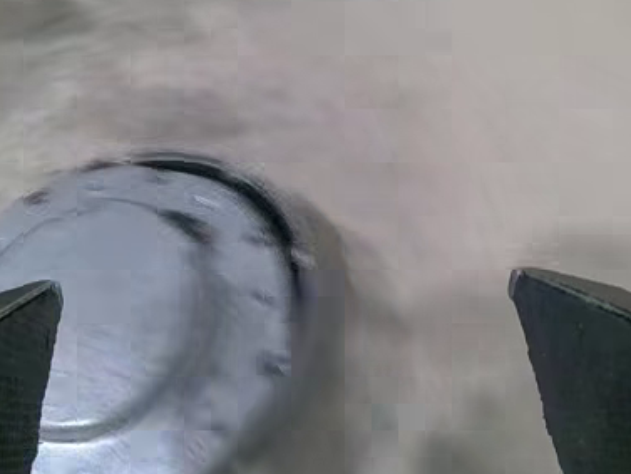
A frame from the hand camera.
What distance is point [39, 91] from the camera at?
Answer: 0.264 meters
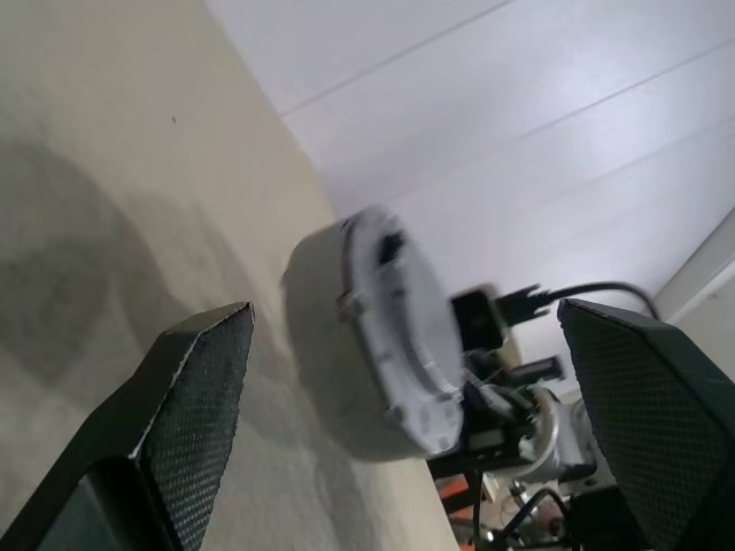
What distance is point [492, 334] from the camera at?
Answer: 0.279 meters
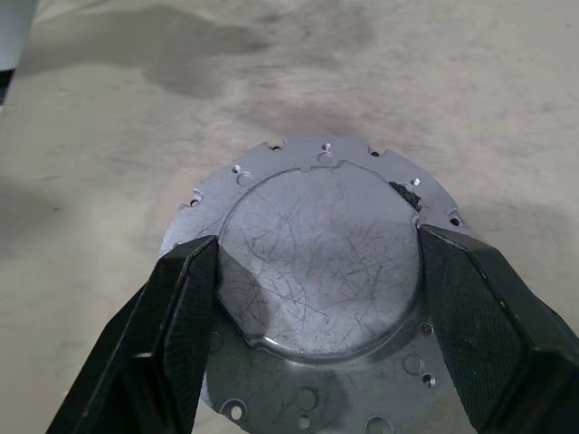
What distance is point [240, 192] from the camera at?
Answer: 0.106 meters
